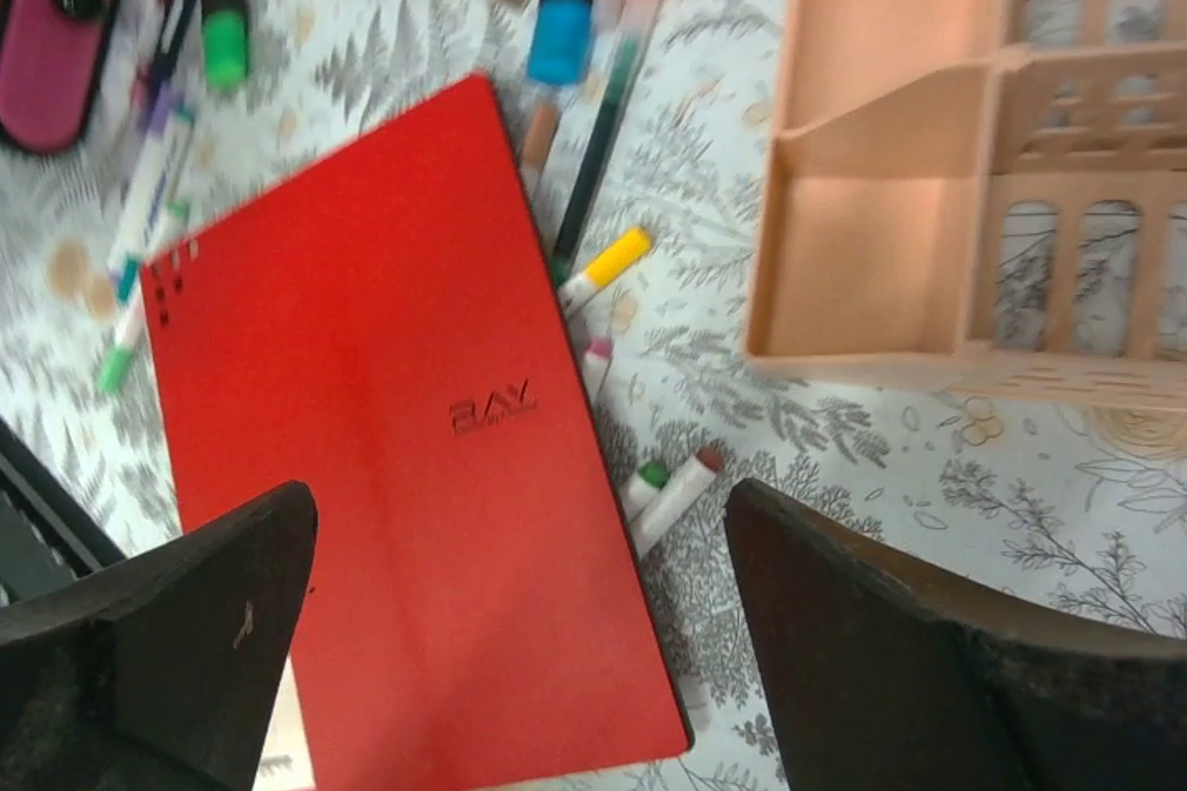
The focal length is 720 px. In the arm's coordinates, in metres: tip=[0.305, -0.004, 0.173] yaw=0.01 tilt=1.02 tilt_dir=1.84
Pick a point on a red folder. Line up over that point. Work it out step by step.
Red folder: at (367, 362)
Spot straight below the gripper: (673, 486)
Error right in the picture ≈ -0.141 m
Error up in the picture ≈ 0.058 m
Picture right, in the arm's axes = (cos(yaw), sin(yaw)) = (cos(0.01), sin(0.01)) = (1.000, 0.010)
Picture up, in the arm's axes = (-sin(yaw), cos(yaw)) = (-0.010, 1.000)
Move = error right × picture right + error up × picture up = -0.141 × (1.000, 0.010) + 0.058 × (-0.010, 1.000) = (-0.142, 0.057) m
Target = tip + move = (0.305, -0.004) + (-0.142, 0.057) = (0.163, 0.053) m
Length of the move = √((-0.142)² + 0.057²) = 0.153 m
Already lined up (within 0.02 m)? 0.153 ≥ 0.02, so no
